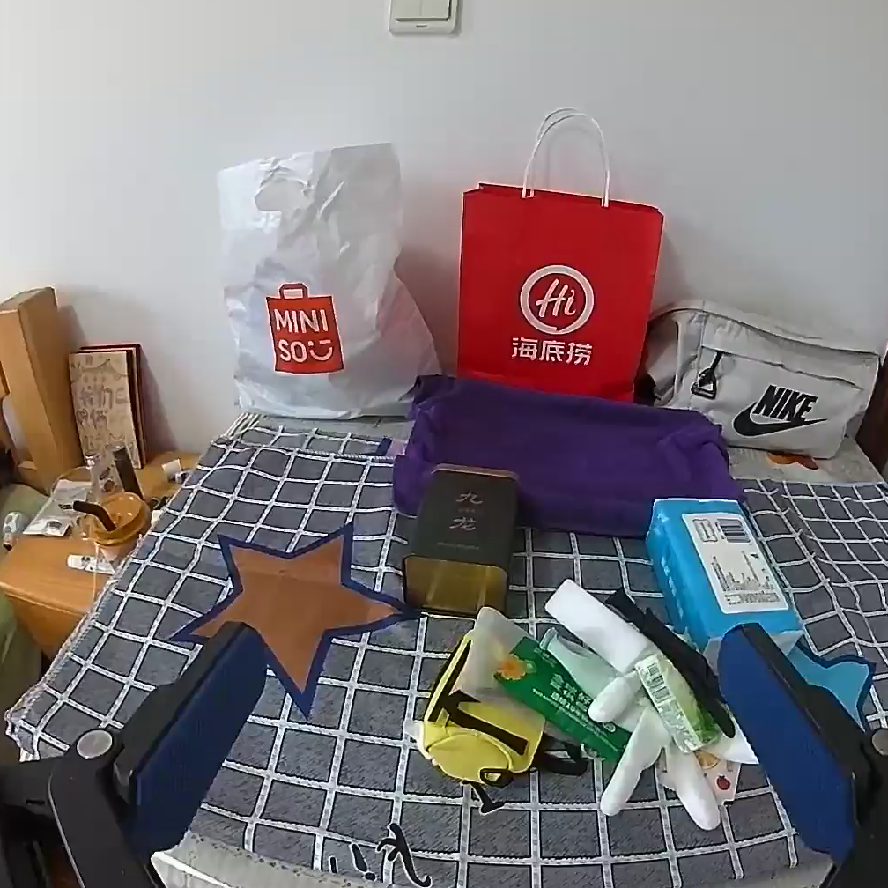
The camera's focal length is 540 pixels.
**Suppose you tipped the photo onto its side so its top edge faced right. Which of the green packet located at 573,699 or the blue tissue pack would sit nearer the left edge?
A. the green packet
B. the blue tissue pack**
A

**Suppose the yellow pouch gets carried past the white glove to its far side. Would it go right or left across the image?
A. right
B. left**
A

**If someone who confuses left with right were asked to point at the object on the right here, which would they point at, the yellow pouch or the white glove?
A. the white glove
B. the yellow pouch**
B

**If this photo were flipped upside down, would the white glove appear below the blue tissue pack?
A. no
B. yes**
A

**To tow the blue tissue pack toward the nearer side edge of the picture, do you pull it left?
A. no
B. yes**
A

